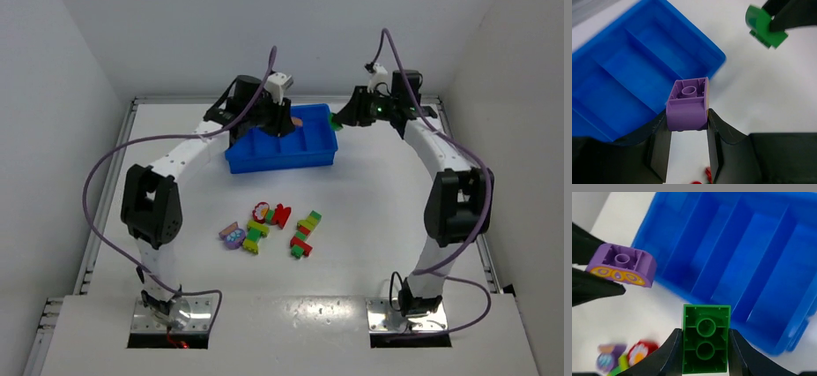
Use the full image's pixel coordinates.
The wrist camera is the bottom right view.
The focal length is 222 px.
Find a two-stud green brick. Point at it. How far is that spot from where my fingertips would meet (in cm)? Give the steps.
Where the fingertips would meet: pixel (706, 333), depth ~ 14.9 cm
Two-stud green brick: pixel (705, 338), depth ~ 15.0 cm
Ahead = object depth - fingertip depth = 15.0 - 14.9 = 0.1 cm
Right of the fingertips ~ -0.1 cm
Down from the fingertips ~ 0.3 cm
Total distance = sqrt(ahead**2 + right**2 + down**2) = sqrt(0.1**2 + (-0.1)**2 + 0.3**2) = 0.3 cm
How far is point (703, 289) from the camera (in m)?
0.37
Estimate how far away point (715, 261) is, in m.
0.36
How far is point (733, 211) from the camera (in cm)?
34.5
